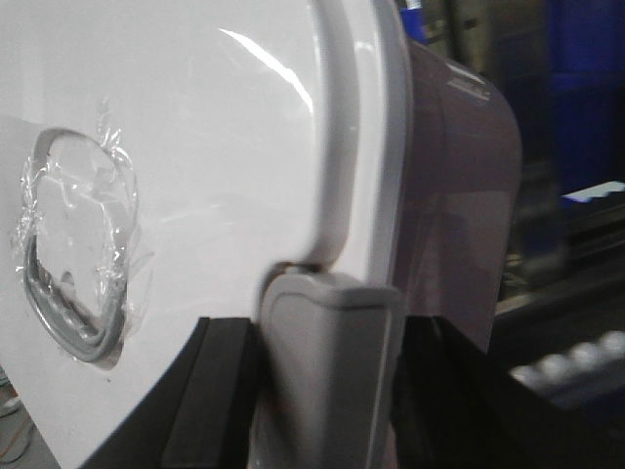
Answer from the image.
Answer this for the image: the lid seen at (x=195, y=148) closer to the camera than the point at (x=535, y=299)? yes
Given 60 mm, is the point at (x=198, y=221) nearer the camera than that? no
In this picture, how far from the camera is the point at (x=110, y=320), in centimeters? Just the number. 18.3
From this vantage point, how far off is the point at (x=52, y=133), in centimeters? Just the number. 20.1
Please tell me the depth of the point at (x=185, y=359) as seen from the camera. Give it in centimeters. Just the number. 9.0
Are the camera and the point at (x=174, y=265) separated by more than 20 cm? no
